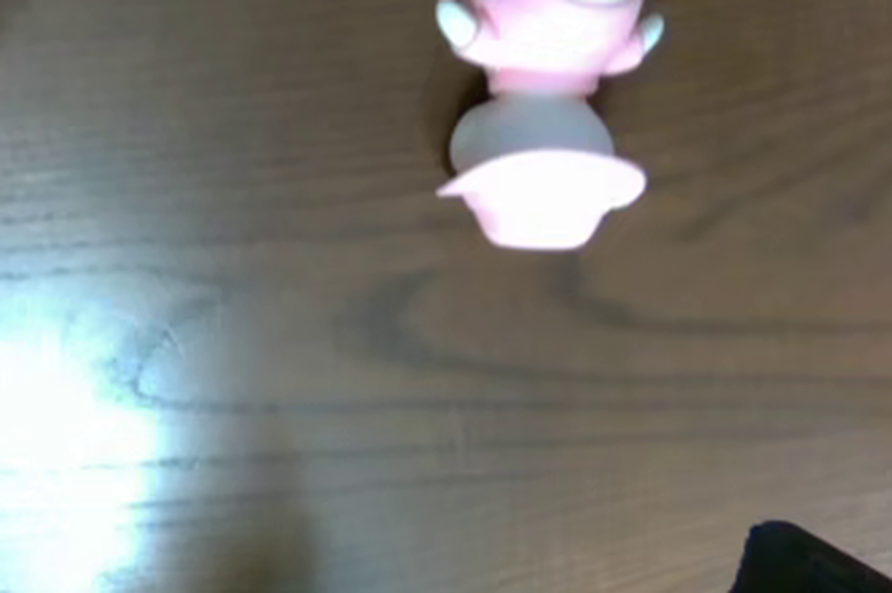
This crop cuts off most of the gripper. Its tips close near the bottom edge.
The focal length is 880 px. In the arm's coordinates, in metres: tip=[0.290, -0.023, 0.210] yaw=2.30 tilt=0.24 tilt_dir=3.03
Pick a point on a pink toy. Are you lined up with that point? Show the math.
Pink toy: at (546, 25)
Spot straight below the gripper: (208, 197)
Offset right in the picture ≈ 0.100 m
Offset up in the picture ≈ 0.058 m
Picture right, in the arm's axes = (cos(yaw), sin(yaw)) = (cos(2.30), sin(2.30)) = (-0.666, 0.746)
Picture up, in the arm's axes = (-sin(yaw), cos(yaw)) = (-0.746, -0.666)
Move = offset right × picture right + offset up × picture up = 0.100 × (-0.666, 0.746) + 0.058 × (-0.746, -0.666) = (-0.110, 0.036) m
Goal = tip + move = (0.290, -0.023) + (-0.110, 0.036) = (0.180, 0.013) m
Length of the move = √((-0.110)² + 0.036²) = 0.116 m
Lined up (within 0.02 m)? 0.116 ≥ 0.02, so no
